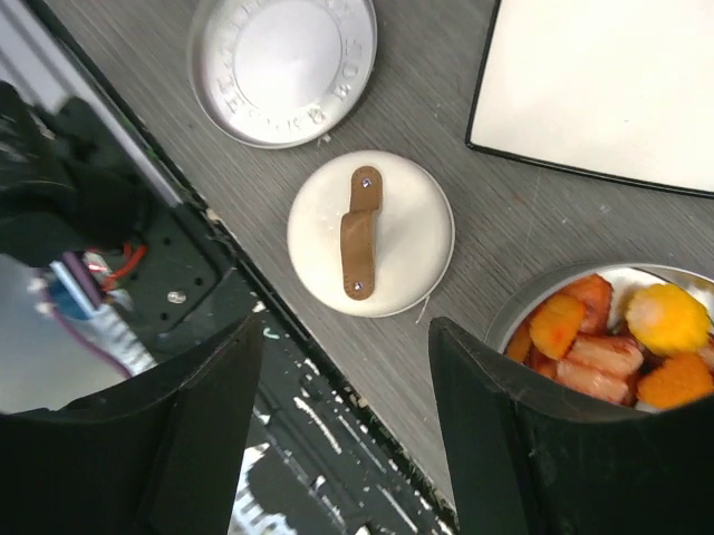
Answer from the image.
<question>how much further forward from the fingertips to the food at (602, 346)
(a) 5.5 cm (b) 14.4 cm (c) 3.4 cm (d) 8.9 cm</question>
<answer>c</answer>
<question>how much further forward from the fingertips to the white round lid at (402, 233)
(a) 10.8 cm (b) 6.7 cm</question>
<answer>a</answer>
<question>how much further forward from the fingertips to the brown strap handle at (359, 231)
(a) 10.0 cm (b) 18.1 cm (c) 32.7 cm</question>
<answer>a</answer>
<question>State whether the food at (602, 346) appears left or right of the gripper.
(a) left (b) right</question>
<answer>b</answer>
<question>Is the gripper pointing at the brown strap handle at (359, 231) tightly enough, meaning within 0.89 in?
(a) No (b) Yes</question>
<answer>a</answer>
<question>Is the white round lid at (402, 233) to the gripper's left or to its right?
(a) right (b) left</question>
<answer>a</answer>
